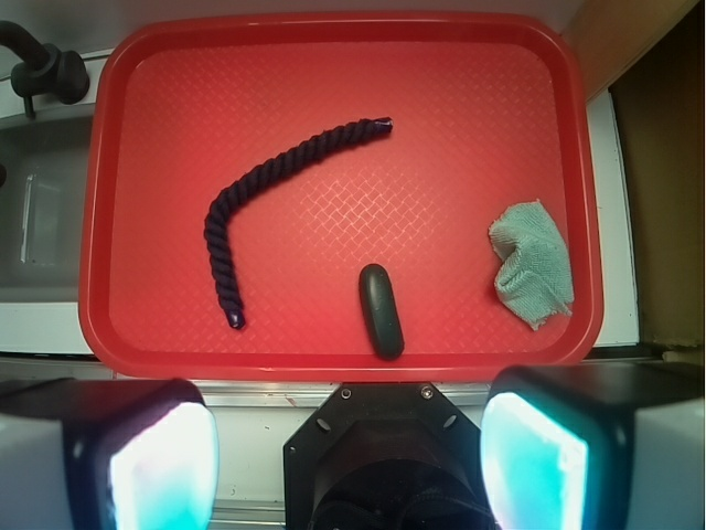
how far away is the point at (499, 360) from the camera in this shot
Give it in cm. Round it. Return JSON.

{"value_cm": 27}

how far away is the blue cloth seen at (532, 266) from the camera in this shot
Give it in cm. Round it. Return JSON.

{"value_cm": 26}

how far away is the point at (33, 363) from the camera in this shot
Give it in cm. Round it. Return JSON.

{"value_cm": 30}

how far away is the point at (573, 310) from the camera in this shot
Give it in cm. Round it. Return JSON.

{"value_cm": 27}

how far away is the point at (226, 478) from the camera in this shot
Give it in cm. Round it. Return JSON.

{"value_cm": 28}

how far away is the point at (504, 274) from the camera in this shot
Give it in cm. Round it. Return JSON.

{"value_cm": 26}

